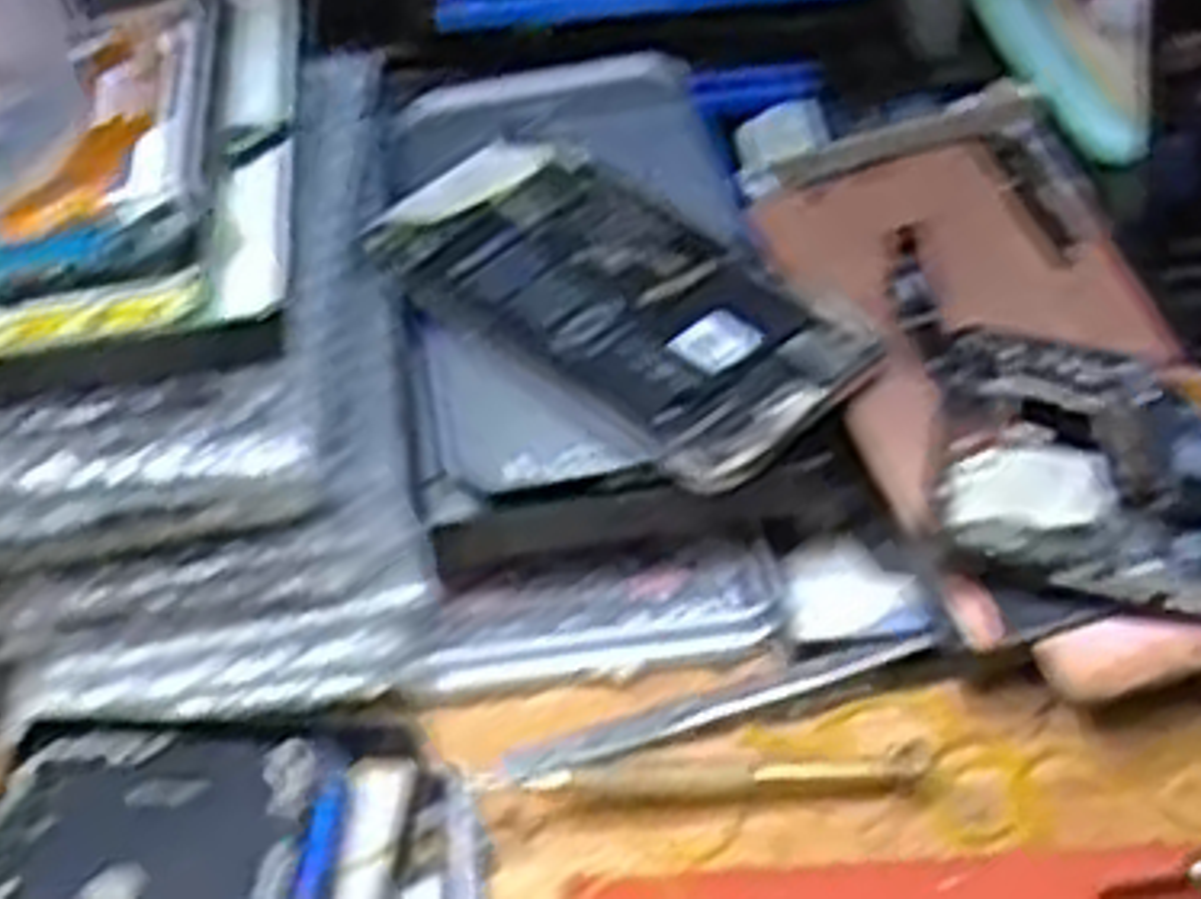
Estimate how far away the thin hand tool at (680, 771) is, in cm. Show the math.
Opposite edges: (482, 788), (930, 768)
Actual size parallel to the image plane ~ 10.9 cm
Size in the image = sqrt((930 - 482)**2 + (788 - 768)**2) = 448 px
Focal length ~ 1860 px
Distance = focal length * actual size / size in the image = 1860 * 10.9 / 448 = 45.3 cm
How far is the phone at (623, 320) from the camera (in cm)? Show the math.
Opposite edges: (428, 180), (803, 432)
Actual size parallel to the image plane ~ 12.4 cm
Size in the image = sqrt((803 - 428)**2 + (432 - 180)**2) = 452 px
Distance = focal length * actual size / size in the image = 1860 * 12.4 / 452 = 51.0 cm
